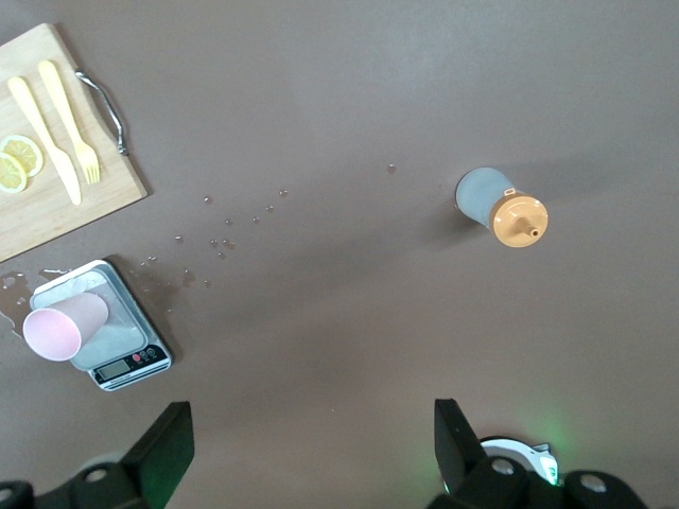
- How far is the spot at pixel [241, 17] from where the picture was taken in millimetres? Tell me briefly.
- Roughly 506 millimetres from the viewpoint.
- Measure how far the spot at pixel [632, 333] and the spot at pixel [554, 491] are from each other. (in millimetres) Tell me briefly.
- Straight line: 633 millimetres.
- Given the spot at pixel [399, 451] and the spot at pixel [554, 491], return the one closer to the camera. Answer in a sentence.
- The spot at pixel [554, 491] is closer.
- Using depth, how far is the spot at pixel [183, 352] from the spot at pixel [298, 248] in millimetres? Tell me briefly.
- ~273 millimetres
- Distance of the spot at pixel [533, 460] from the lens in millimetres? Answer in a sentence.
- It's roughly 657 millimetres from the lens.
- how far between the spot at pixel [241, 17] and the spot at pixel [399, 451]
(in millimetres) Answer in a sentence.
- They're about 705 millimetres apart.
